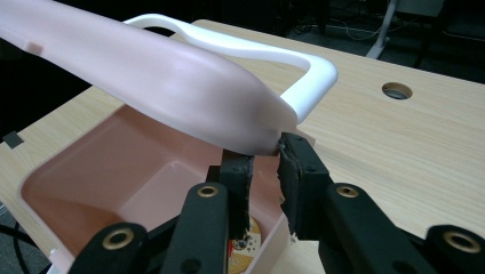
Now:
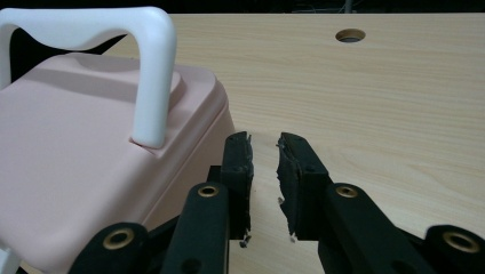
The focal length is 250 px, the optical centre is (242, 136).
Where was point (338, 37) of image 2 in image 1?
[383, 88]
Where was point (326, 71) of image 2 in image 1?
[370, 126]
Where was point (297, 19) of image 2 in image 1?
[345, 60]
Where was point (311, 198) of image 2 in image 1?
on the gripper
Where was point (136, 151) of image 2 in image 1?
hidden
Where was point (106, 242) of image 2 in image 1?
on the gripper
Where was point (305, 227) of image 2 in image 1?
on the gripper
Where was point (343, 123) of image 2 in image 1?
[383, 190]
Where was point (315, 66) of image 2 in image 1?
[359, 118]
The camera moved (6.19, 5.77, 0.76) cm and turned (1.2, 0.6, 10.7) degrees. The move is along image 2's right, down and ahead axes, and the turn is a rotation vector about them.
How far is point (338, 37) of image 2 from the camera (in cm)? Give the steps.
In image 1: (383, 88)
Lens distortion: small
Corrected for the turn = (383, 88) rotated by (-1.2, -0.6, -10.7) degrees = (368, 69)
Shift in y = 69 - 37 = 32 px
Pixels from centre = 69 - 136 = -67 px
Depth = (focal length × move down - pixels from centre × move ahead) / shift = (250 × 5.77 - (-67) × 0.76) / 32 = (1442.5 - (-50.92)) / 32 = 1493.42 / 32 = 46.7 cm
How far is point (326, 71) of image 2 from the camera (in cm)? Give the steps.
In image 1: (370, 126)
Lens distortion: small
Corrected for the turn = (370, 126) rotated by (-1.2, -0.6, -10.7) degrees = (363, 108)
Shift in x = 363 - 326 = 37 px
Pixels from centre = 363 - 242 = 121 px
Depth = (focal length × move right - pixels from centre × move ahead) / shift = (250 × 6.19 - 121 × 0.76) / 37 = (1547.5 - 91.96) / 37 = 1455.54 / 37 = 39.3 cm
